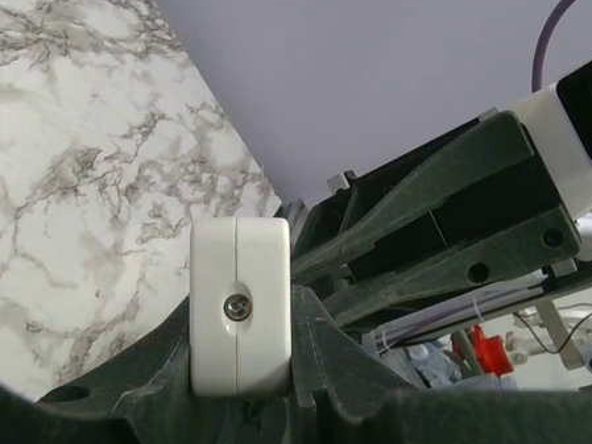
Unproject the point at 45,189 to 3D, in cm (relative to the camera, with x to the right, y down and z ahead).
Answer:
(-21.0, -2.8, 42.4)

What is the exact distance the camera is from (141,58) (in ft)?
2.090

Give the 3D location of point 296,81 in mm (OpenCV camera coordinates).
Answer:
(-1, -207, 765)

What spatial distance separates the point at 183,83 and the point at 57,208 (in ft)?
1.086

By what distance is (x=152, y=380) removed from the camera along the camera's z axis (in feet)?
0.268

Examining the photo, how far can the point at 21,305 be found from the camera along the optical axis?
0.364 metres

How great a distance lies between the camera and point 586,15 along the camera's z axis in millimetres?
649

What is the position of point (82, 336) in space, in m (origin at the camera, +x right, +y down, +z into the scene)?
(-0.169, 0.090, 0.398)

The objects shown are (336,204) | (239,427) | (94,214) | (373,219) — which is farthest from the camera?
(239,427)

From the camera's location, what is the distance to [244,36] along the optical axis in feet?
2.460

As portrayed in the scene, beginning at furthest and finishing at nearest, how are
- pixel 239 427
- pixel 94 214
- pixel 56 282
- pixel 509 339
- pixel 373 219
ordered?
pixel 509 339 → pixel 239 427 → pixel 94 214 → pixel 56 282 → pixel 373 219

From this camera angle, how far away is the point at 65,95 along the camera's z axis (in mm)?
491

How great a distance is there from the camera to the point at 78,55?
533mm

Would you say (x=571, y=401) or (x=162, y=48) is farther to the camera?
(x=162, y=48)

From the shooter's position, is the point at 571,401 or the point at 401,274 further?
the point at 401,274

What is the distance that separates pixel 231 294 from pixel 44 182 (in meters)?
0.391

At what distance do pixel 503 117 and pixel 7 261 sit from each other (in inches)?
13.43

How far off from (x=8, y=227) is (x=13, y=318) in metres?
0.071

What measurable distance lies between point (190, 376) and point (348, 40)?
27.30 inches

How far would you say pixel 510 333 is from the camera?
1.485 metres

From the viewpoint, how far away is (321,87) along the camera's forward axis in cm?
76.2

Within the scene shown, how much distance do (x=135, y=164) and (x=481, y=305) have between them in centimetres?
58.5

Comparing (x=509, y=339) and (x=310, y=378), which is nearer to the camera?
(x=310, y=378)
